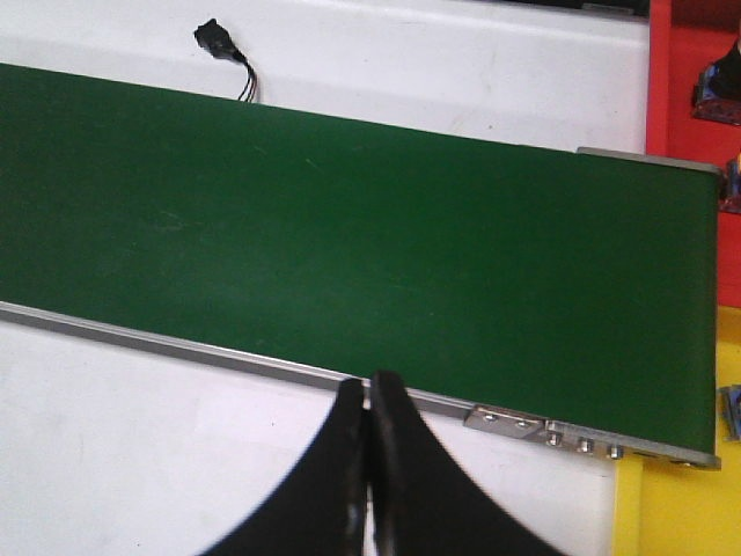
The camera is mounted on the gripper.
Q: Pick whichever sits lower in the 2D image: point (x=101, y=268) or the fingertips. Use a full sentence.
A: In the 2D image, the fingertips appear lower than point (x=101, y=268).
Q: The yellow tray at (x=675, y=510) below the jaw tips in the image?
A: Yes.
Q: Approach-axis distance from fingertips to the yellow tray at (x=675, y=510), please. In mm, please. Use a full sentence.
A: The approach-axis offset between the TCP and the yellow tray at (x=675, y=510) is 152 mm.
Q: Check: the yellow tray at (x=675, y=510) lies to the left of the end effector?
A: no
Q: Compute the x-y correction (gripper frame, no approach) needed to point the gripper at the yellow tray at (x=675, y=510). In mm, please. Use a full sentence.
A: The alignment correction needed for the yellow tray at (x=675, y=510) in the gripper's frame is 166 mm right and 166 mm down.
